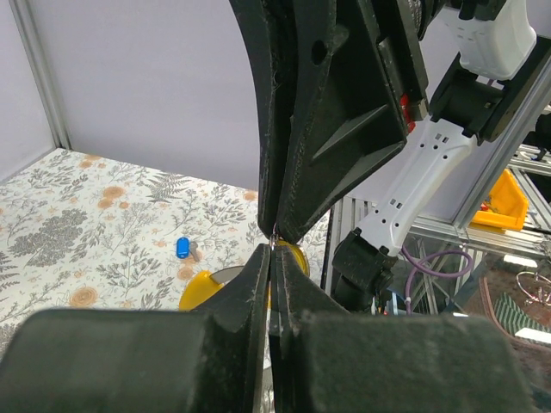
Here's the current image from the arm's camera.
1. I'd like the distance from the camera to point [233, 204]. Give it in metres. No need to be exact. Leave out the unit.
0.75
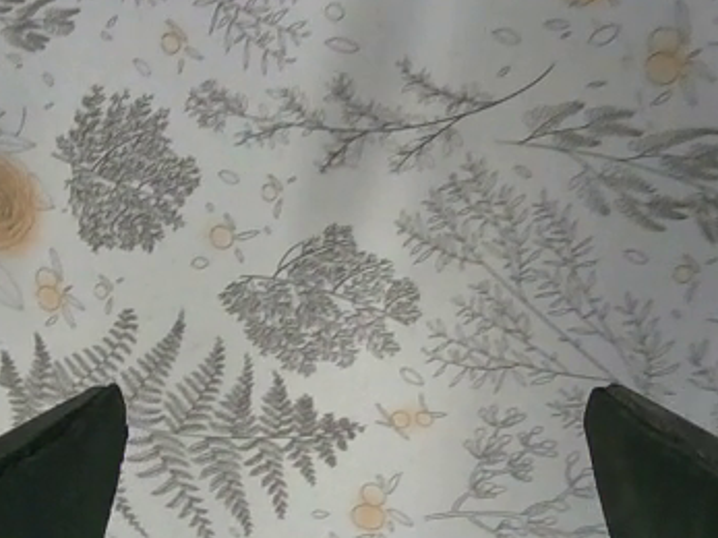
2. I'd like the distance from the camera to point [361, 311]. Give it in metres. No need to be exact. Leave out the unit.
0.30
